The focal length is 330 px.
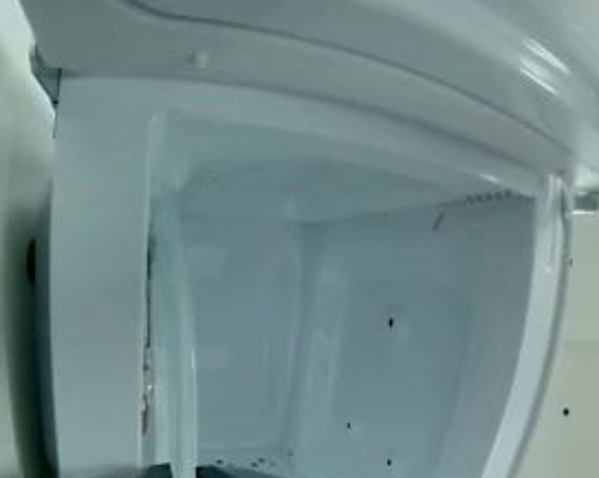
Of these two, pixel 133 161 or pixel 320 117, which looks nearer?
pixel 133 161

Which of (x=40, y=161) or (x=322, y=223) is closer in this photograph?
(x=40, y=161)

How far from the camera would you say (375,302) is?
29.2 cm

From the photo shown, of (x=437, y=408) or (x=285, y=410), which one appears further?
(x=285, y=410)

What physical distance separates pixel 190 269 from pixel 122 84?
27.2 cm

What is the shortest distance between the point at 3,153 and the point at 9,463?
0.111 metres

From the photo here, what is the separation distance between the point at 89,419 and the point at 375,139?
0.424 feet

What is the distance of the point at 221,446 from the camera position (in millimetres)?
339

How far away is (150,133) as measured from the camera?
0.088 metres

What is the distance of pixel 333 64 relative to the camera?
3.39 inches

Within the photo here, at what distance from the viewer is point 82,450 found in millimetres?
72

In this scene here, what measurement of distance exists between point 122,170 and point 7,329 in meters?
0.069

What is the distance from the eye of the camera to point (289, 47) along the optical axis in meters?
0.078

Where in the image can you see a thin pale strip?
[179, 371]

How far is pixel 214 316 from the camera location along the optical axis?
1.132 feet

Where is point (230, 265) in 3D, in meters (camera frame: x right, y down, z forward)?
(-0.073, 0.028, 0.354)

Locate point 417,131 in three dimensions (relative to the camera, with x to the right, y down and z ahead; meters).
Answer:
(0.042, -0.038, 0.121)

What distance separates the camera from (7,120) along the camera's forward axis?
0.265 feet
